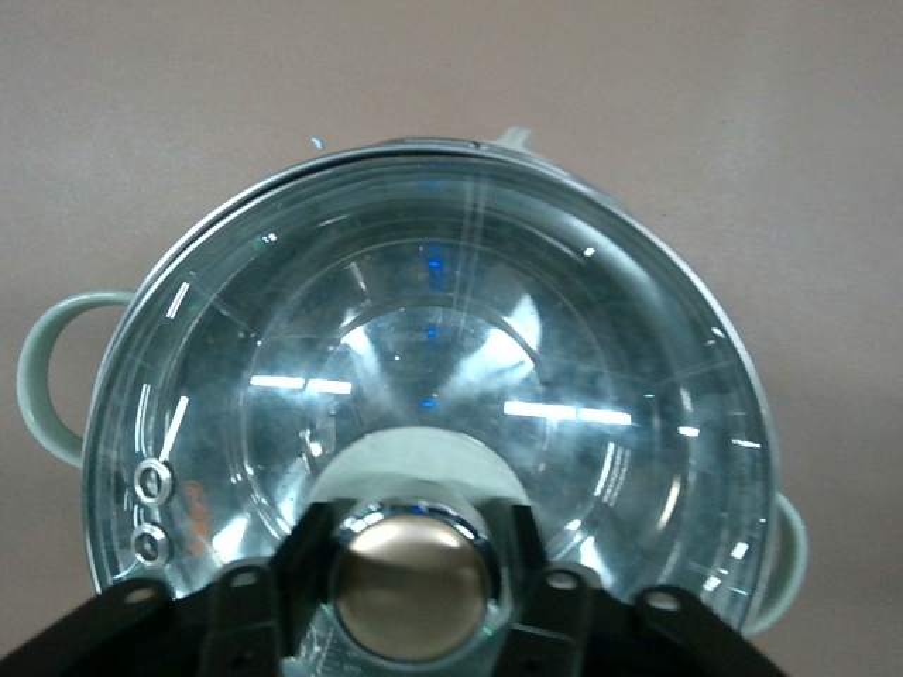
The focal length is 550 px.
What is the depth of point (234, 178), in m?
0.311
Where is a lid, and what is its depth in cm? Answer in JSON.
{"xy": [425, 354], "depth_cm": 21.7}
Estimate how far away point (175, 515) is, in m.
0.202
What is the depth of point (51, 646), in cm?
9.2
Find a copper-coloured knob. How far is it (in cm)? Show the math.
Position in the image: (412, 581)
Endpoints: (343, 621), (479, 553)
Apparent size = √((479 − 343)² + (621 − 553)²) = 152 px
Actual size ≈ 3.8 cm
Distance from the camera = focal length × actual size ÷ apparent size = 550 × 3.8 ÷ 152 = 13.8 cm
